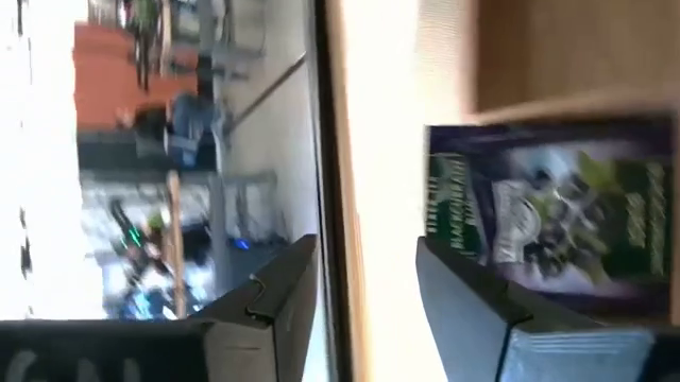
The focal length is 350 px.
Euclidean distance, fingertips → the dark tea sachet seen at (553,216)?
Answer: 6.4 cm
